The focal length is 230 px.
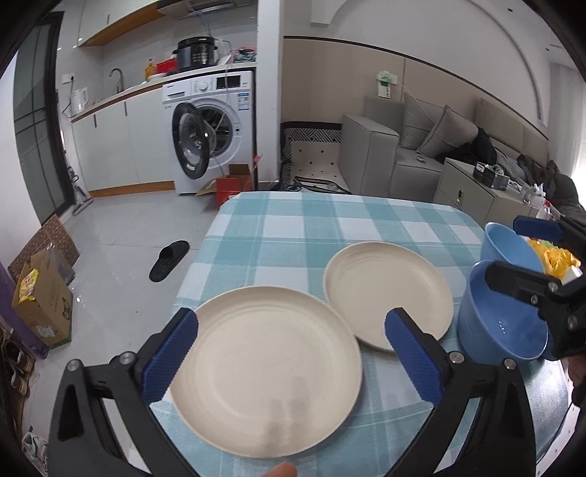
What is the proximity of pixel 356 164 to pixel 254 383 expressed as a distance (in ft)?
4.64

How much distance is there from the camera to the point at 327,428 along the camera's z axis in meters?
0.15

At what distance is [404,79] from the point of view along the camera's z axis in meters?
1.39

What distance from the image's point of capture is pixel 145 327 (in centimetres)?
69.3

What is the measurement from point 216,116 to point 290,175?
0.80m

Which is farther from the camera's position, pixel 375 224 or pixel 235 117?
pixel 235 117

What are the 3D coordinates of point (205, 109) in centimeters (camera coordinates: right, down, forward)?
(-53.9, -83.3, 115.0)

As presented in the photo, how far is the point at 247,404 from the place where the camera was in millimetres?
181

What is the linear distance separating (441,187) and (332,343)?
1171 millimetres

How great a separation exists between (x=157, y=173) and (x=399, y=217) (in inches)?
67.97

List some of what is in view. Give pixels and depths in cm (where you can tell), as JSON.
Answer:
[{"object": "cardboard box", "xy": [40, 294]}, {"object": "black slipper", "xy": [169, 255], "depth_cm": 96.2}, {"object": "washing machine", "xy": [212, 132]}, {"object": "checked table", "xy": [330, 220], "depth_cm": 45.9}, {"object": "grey sofa", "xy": [403, 158], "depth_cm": 124.9}]

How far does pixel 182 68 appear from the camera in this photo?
1027mm

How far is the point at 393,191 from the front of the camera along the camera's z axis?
128.2cm

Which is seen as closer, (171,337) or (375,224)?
(171,337)

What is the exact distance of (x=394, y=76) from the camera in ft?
4.52

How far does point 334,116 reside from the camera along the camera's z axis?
167.6 centimetres

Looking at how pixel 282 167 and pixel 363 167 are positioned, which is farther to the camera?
pixel 282 167

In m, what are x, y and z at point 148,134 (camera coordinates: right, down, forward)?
(-1.066, -0.812, 1.281)
